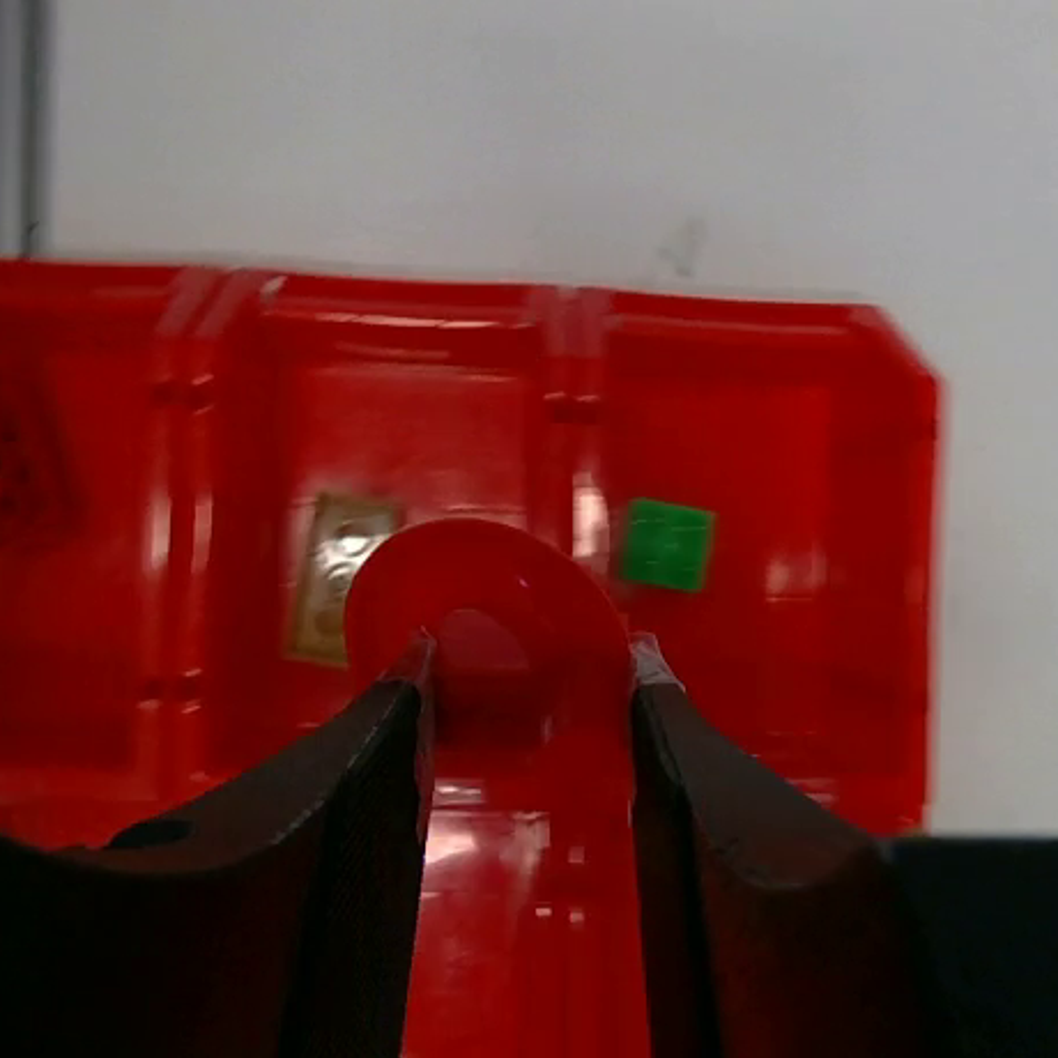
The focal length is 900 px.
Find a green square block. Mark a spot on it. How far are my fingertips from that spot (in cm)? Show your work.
Where the fingertips would meet: at (533, 664), depth: about 14.9 cm
Green square block: at (668, 539), depth: about 34.5 cm
Ahead = object depth - fingertip depth = 34.5 - 14.9 = 19.6 cm
Right of the fingertips: about 4.3 cm
Down from the fingertips: about -2.5 cm
Total distance = sqrt(ahead^2 + right^2 + down^2) = sqrt(19.6^2 + 4.3^2 + (-2.5)^2) = 20.2 cm
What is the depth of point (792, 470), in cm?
36.8
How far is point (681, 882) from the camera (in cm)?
7.6
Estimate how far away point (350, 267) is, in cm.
35.5
